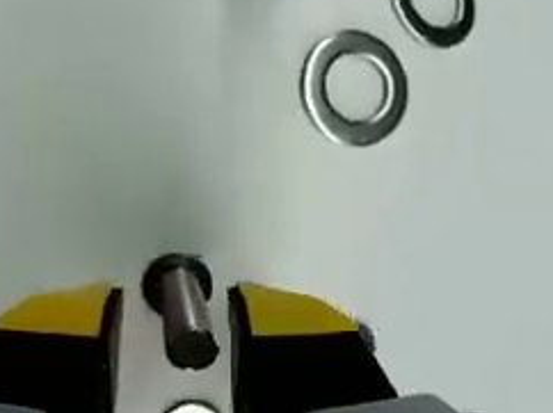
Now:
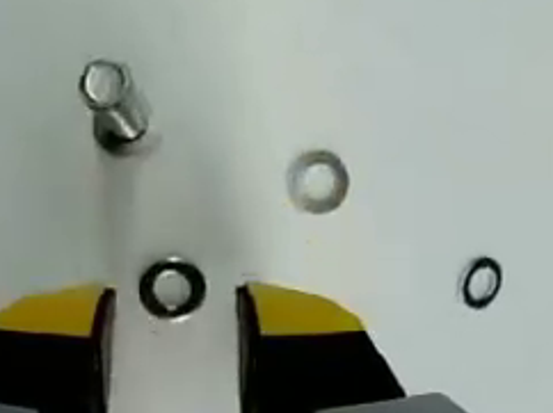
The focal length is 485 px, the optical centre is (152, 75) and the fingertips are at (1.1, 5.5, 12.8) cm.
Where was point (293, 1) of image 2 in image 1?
[362, 165]
